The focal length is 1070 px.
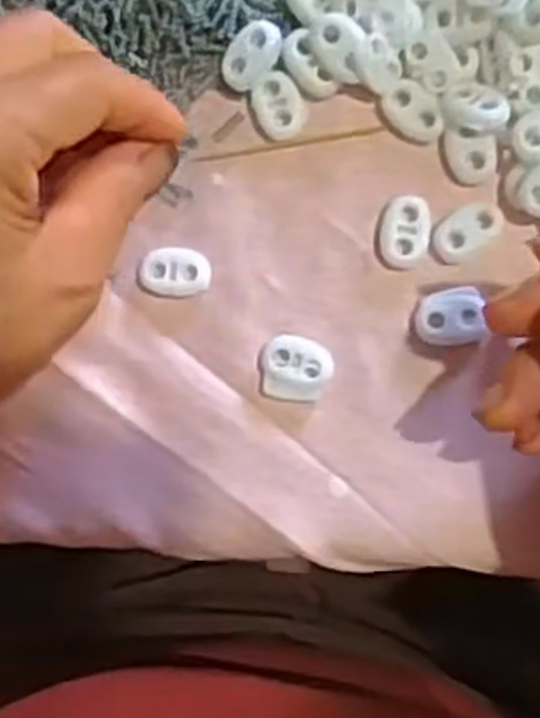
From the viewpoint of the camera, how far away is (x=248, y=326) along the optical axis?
13.35 inches

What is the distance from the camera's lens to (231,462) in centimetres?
33.6

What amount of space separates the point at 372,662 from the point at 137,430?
0.494 ft

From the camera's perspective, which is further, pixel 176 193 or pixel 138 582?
pixel 138 582

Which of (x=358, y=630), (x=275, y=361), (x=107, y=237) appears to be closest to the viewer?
(x=107, y=237)

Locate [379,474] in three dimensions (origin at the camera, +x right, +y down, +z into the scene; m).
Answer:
(0.034, 0.036, 0.331)

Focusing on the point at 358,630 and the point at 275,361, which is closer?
the point at 275,361

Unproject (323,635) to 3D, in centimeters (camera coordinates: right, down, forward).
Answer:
(2.2, 11.4, 43.8)

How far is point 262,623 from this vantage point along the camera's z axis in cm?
44.7

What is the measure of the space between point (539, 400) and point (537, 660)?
0.18 metres

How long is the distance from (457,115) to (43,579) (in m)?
0.26

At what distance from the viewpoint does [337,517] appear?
0.33 m

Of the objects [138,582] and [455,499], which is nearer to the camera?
[455,499]

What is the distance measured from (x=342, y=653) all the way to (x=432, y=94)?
0.22m

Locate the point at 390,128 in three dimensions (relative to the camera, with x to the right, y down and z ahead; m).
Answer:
(0.038, -0.073, 0.337)

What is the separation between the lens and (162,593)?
45.3 centimetres

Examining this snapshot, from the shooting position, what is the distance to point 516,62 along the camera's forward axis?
1.043 ft

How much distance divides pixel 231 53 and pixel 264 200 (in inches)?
1.83

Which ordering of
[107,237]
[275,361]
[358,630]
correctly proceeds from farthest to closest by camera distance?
[358,630] → [275,361] → [107,237]

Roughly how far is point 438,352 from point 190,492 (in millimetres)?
89

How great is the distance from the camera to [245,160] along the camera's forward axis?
1.129 feet

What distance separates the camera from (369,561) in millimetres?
330

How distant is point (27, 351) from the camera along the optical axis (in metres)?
0.28
